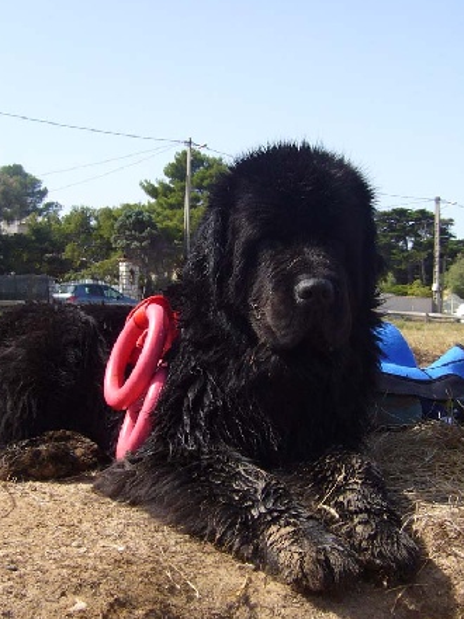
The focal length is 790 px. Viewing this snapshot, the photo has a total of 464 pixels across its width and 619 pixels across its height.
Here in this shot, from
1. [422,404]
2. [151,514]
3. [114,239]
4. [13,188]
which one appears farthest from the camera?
[13,188]

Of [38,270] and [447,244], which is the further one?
[447,244]

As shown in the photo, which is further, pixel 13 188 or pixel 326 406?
pixel 13 188

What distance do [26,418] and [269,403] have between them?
1418mm

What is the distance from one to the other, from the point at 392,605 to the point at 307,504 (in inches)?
24.4

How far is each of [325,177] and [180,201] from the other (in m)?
36.4

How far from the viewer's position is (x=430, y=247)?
159ft

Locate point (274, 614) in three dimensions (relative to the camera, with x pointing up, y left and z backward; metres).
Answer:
(-0.98, -0.14, -2.53)

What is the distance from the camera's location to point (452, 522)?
9.85ft

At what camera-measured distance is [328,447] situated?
11.5ft

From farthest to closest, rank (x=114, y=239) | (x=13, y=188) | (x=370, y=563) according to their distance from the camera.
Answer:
(x=13, y=188), (x=114, y=239), (x=370, y=563)

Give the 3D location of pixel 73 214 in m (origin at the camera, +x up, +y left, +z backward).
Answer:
(5.37, 8.89, -44.60)

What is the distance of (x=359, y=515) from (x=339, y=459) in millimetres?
422

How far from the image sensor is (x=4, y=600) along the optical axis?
239 centimetres

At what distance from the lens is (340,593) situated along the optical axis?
2604mm

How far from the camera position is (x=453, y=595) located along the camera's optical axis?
267 cm

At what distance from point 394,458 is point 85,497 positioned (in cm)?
160

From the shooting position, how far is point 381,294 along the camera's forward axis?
4058mm

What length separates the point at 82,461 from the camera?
3888 mm

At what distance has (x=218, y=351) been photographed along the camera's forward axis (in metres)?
3.52

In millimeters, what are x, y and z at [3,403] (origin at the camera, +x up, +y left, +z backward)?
(-492, 1194, -4127)

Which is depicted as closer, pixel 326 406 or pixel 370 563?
pixel 370 563

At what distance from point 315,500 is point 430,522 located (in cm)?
46
